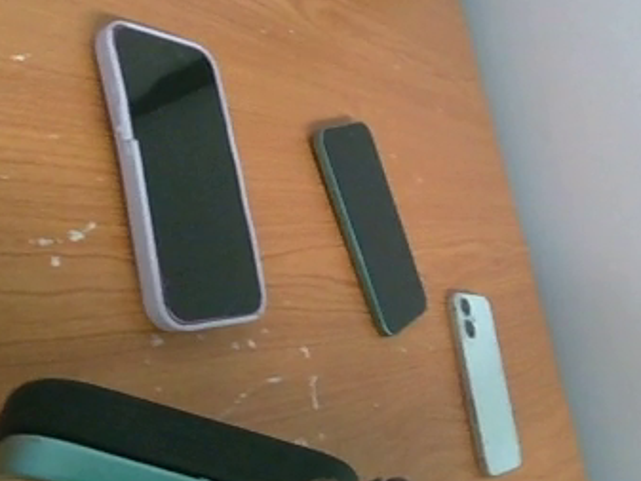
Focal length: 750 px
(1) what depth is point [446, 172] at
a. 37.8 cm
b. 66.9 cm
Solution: b
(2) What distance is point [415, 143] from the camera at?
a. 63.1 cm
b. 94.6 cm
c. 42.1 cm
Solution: a
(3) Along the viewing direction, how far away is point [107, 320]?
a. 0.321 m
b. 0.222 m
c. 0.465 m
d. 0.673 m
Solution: a
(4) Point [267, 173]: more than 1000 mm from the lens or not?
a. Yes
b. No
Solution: b
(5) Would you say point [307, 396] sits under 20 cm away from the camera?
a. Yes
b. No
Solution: b
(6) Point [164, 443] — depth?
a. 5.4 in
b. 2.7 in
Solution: a
